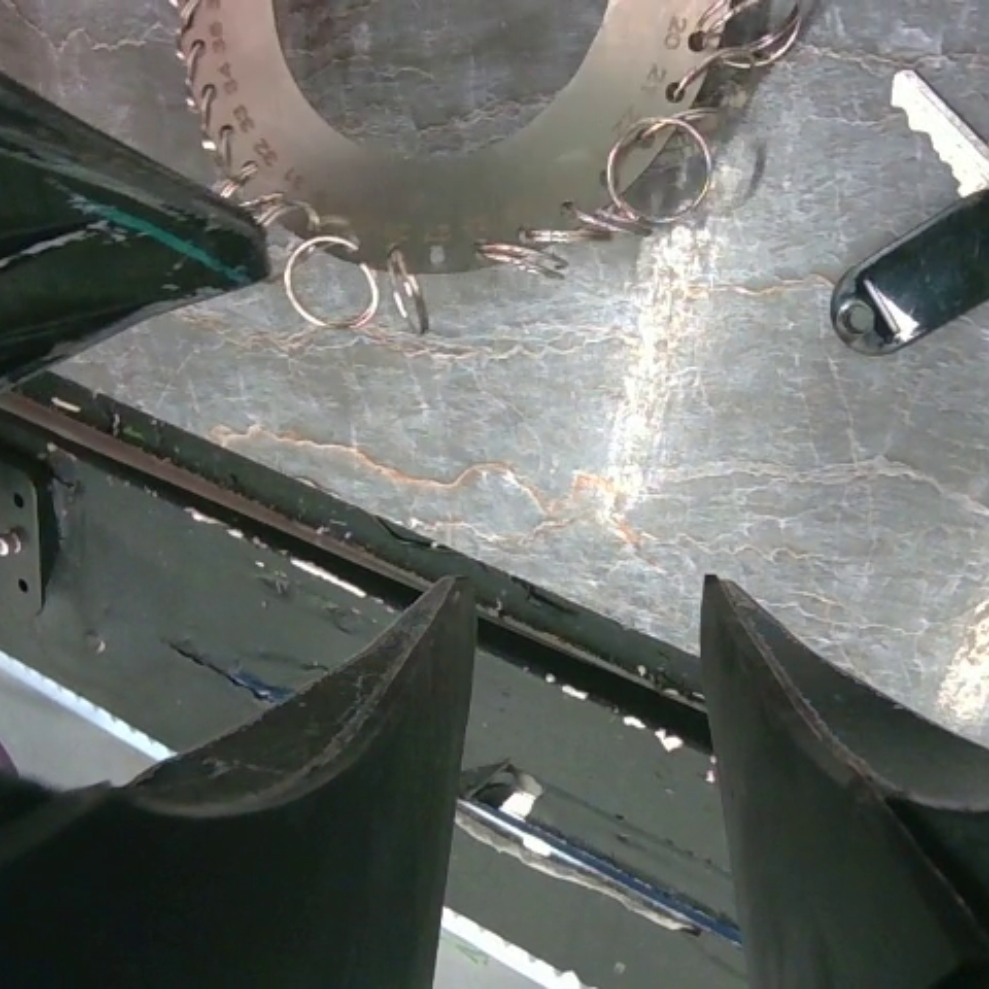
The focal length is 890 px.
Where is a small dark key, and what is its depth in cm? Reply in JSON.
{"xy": [963, 258], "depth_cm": 19.5}
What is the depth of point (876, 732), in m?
0.085
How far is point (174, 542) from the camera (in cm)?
33.3
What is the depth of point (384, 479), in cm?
28.5
